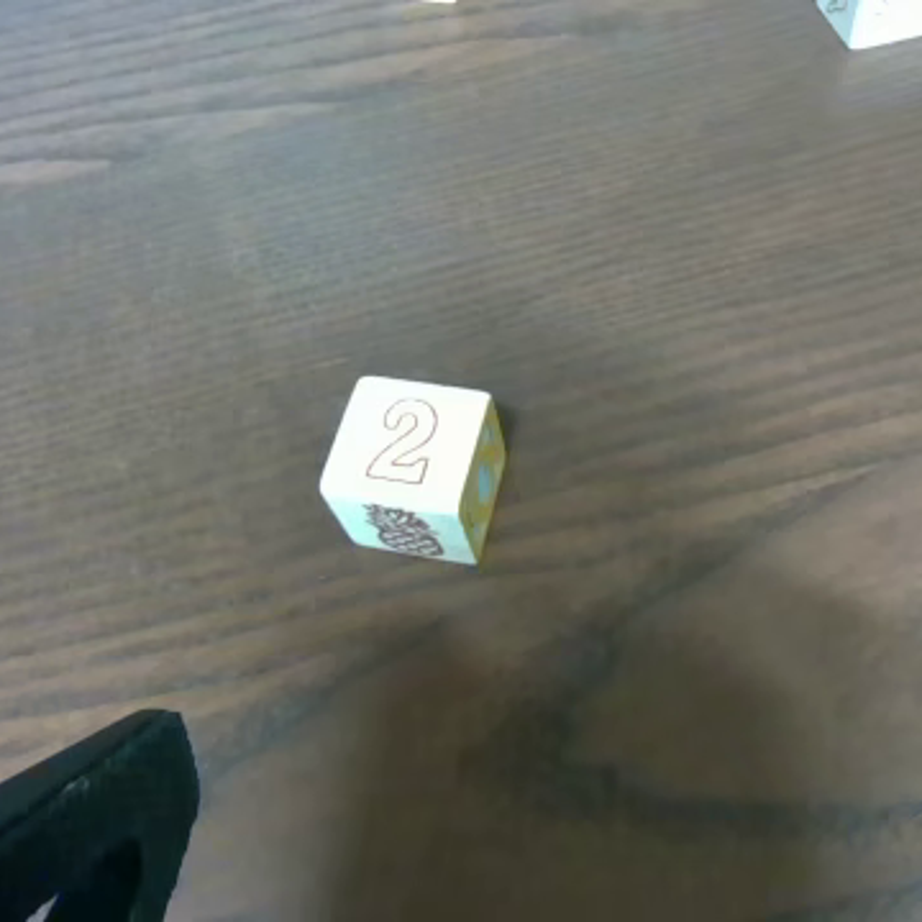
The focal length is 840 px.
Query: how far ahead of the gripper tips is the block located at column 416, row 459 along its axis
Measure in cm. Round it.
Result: Around 8 cm.
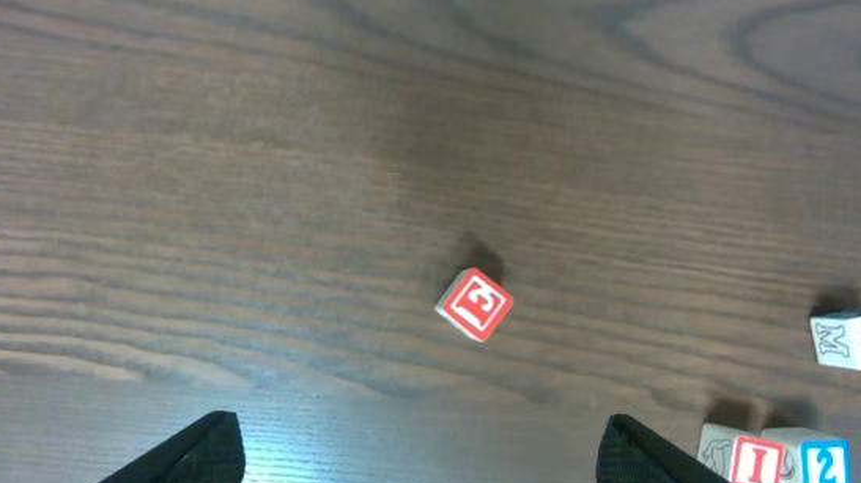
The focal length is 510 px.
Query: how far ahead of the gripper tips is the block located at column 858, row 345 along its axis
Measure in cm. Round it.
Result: Around 18 cm.
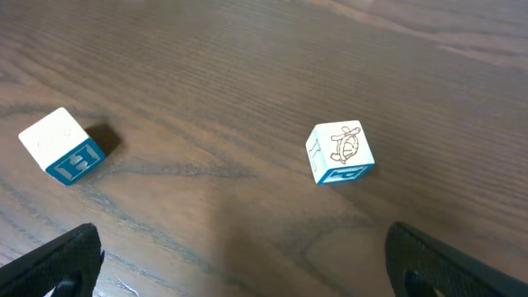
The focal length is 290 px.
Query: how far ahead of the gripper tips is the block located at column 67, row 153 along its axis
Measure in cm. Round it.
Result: Around 8 cm.
